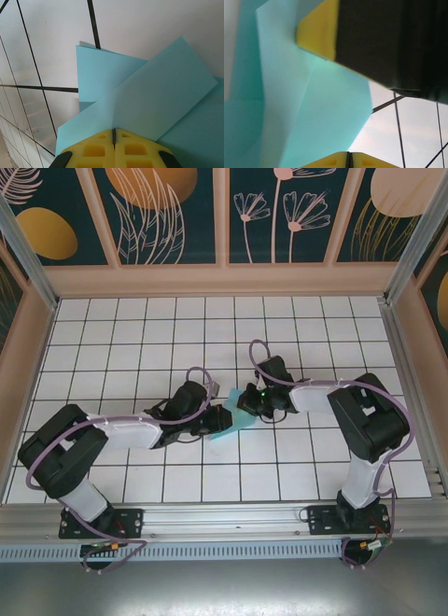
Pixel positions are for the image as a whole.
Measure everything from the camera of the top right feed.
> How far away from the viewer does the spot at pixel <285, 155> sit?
approximately 126 millimetres
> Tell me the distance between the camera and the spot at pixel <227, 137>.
approximately 105 millimetres
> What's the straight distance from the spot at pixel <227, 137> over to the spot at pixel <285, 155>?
approximately 36 millimetres
